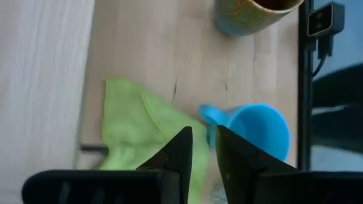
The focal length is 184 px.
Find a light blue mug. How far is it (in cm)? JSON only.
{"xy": [255, 131], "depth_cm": 27.2}
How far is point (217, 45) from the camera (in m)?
0.311
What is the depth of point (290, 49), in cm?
34.1
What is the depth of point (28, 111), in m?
0.127
